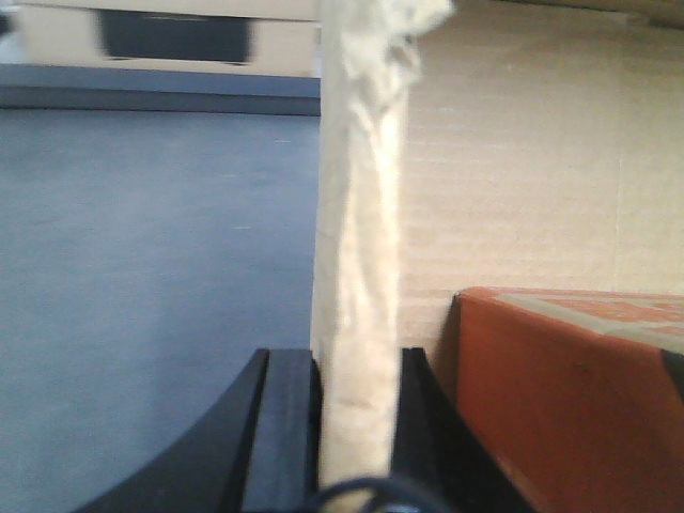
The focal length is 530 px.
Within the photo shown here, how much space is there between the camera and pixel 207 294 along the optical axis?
59.7cm

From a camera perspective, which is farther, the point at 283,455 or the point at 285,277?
the point at 285,277

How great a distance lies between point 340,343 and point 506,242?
19.8 cm

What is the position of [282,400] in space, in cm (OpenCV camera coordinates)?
(-0.8, 3.0, 9.6)

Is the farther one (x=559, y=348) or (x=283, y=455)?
(x=559, y=348)

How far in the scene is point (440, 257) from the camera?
249 mm

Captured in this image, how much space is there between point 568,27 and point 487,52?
46mm

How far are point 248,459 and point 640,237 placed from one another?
0.861 feet

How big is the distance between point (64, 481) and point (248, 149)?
53.3cm

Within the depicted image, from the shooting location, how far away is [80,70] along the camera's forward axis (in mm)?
798

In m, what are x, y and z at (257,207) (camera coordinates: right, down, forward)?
(-0.099, -0.035, 0.733)

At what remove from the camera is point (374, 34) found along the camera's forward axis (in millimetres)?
73

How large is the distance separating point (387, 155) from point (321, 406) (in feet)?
0.14

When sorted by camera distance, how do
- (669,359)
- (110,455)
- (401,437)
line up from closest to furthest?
(401,437) → (669,359) → (110,455)

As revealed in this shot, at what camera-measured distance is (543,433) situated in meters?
0.16

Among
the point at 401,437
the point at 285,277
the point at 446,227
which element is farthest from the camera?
the point at 285,277

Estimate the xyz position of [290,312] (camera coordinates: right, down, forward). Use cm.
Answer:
(-4.3, 8.9, 59.0)

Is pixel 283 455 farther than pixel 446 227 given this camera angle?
No

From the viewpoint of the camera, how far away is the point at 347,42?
0.08 metres

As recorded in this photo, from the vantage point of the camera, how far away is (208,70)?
2.748 feet

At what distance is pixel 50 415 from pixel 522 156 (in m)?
0.43

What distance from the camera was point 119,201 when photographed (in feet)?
2.32

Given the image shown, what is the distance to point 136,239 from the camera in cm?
65.0
